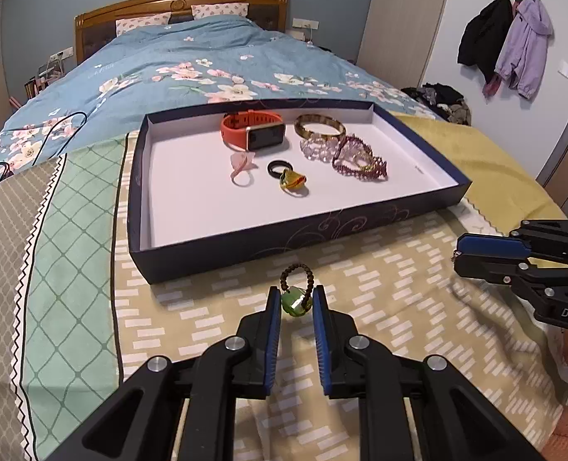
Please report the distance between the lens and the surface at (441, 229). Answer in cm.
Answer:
20.0
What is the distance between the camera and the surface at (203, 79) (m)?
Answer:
0.539
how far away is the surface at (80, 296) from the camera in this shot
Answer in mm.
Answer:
121
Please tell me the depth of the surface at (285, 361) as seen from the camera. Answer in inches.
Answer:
4.7
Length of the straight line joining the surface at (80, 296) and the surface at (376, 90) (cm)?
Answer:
96.3
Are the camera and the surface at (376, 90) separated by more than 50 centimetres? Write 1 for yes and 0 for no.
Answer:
1
